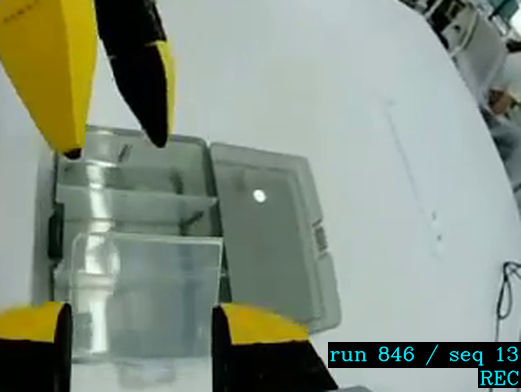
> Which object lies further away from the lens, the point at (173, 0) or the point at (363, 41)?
point at (363, 41)
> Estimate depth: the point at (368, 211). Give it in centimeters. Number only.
44.5
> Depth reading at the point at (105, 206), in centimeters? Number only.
26.2
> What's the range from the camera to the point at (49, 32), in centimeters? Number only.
6.5
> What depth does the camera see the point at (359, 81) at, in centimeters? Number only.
57.6
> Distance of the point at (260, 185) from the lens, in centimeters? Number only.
33.0
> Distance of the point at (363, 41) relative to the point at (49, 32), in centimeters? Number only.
70.8
